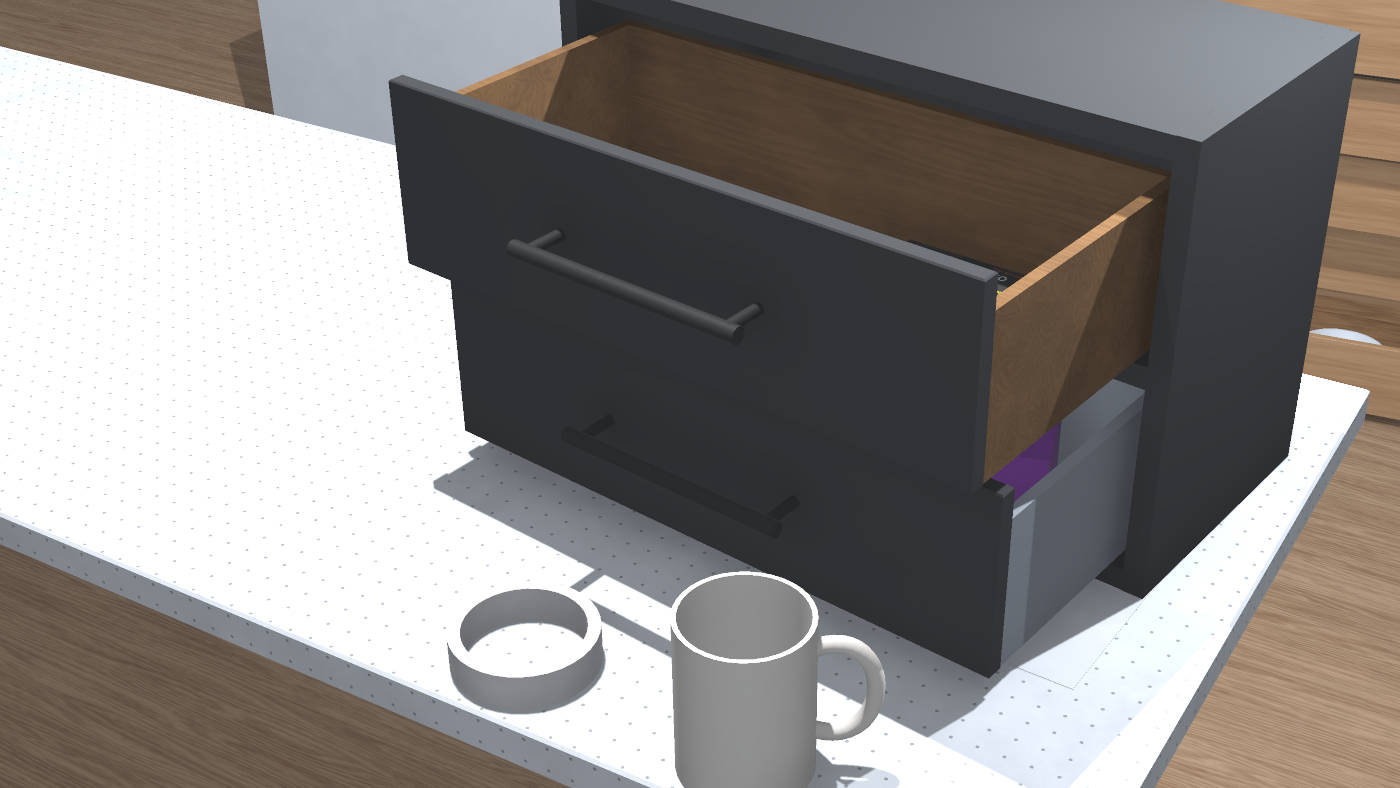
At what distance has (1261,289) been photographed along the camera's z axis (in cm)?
115.2

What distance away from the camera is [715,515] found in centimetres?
117.7

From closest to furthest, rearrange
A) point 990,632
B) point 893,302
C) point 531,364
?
point 893,302 < point 990,632 < point 531,364

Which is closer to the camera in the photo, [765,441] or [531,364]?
[765,441]

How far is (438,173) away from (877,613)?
0.380 m

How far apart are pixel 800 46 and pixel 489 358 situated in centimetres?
29.7

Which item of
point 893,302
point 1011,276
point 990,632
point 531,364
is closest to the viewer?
point 893,302

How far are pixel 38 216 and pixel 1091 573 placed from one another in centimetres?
101.0

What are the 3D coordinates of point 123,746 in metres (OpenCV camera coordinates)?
(-0.719, 0.439, 2.343)

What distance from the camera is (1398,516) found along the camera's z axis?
8.906 feet

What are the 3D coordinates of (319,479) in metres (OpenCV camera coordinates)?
(-0.263, 0.059, 1.299)

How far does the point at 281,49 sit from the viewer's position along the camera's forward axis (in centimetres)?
283.0

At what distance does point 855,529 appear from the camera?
1099mm

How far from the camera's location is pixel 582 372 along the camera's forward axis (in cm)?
120.4

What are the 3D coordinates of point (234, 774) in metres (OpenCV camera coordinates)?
(-0.568, 0.465, 2.295)

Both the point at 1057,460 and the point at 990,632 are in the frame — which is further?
the point at 1057,460

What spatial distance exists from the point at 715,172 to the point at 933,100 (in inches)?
7.27

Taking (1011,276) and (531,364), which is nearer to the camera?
(1011,276)

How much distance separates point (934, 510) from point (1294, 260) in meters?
0.314

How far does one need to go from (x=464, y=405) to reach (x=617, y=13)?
293 mm

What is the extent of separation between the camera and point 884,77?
3.706 feet

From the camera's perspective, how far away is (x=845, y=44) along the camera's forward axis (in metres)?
1.143

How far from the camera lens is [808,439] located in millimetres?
1093
